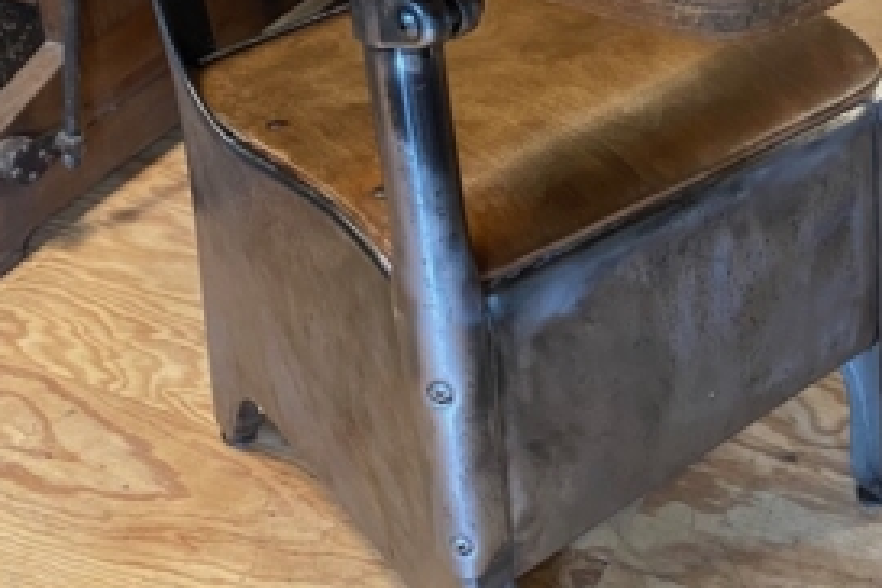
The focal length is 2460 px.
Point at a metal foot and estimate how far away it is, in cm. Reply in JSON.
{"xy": [877, 424], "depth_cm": 142.8}
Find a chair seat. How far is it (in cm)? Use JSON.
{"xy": [541, 117], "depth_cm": 124.6}
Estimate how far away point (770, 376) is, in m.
1.33
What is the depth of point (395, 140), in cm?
111.9
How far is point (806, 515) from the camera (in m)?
1.45
